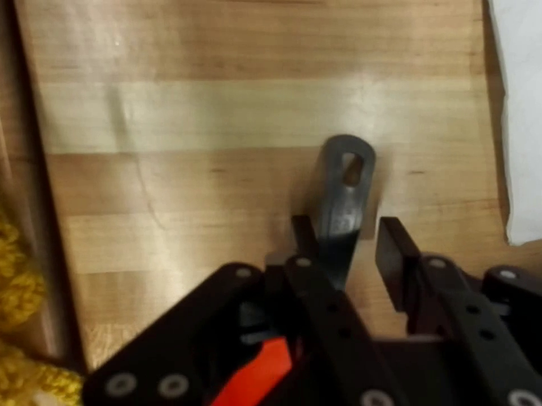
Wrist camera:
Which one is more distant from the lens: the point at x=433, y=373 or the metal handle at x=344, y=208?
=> The metal handle at x=344, y=208
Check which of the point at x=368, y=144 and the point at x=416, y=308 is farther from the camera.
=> The point at x=368, y=144
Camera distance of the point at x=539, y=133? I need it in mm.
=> ~173 millimetres
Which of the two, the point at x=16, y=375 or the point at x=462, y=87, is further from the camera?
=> The point at x=462, y=87
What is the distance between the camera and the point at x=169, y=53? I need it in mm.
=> ~151 millimetres
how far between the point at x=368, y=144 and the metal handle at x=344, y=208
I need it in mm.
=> ~28 millimetres
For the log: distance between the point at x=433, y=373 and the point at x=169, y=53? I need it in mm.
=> ~131 millimetres
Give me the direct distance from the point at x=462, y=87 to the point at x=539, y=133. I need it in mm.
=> ~41 millimetres
